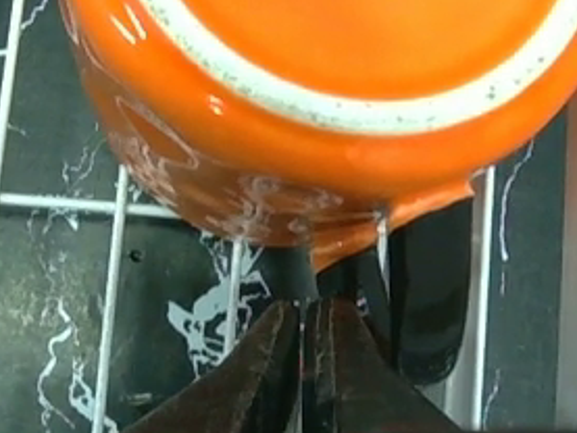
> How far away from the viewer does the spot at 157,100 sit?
Roughly 9.4 centimetres from the viewpoint.
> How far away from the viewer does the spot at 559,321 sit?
Roughly 23.9 centimetres from the viewpoint.
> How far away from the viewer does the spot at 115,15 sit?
Roughly 9.2 centimetres from the viewpoint.
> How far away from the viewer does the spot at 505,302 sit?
Roughly 24.3 centimetres from the viewpoint.
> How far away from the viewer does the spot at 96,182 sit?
Roughly 22.8 centimetres from the viewpoint.
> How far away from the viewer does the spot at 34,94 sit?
Roughly 22.8 centimetres from the viewpoint.
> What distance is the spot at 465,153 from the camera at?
The camera is 9.8 centimetres from the spot at 465,153.
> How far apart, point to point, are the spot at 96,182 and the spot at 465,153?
About 14.9 centimetres, straight-line.
